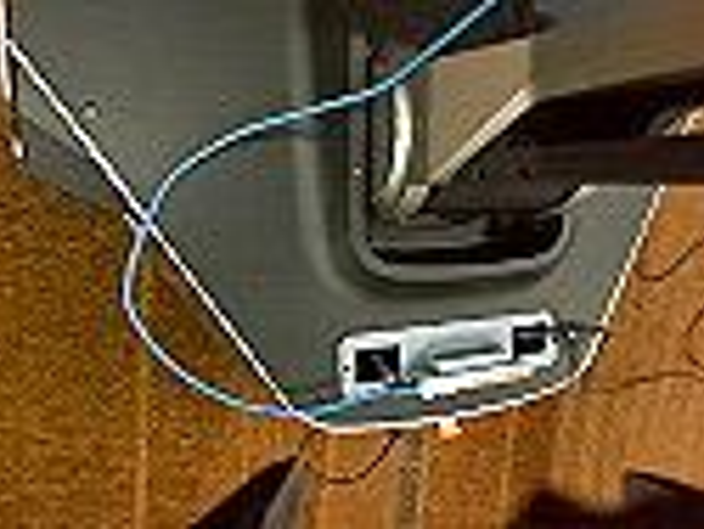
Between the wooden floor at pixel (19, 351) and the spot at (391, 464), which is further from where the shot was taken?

The spot at (391, 464).

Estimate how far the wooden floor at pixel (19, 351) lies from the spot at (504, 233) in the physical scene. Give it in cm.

59.0 centimetres.

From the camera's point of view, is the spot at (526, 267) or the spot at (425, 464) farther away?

The spot at (425, 464).

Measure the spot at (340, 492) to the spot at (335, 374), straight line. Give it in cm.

52.6 centimetres.

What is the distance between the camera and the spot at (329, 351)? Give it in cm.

40.9 centimetres.

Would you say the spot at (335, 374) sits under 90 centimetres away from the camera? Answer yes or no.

Yes.

